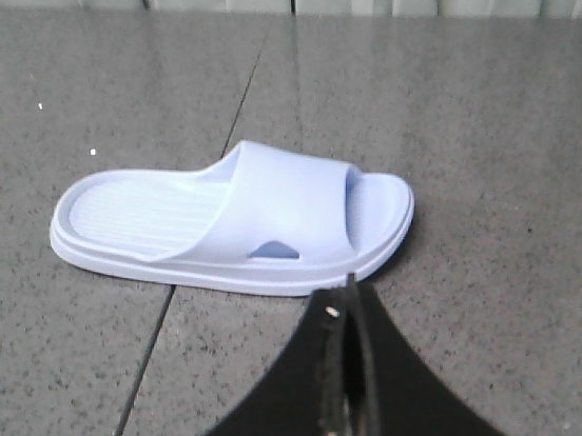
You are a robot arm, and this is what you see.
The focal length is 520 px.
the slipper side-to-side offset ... left: 4.3 centimeters
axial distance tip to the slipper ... 18.7 centimeters
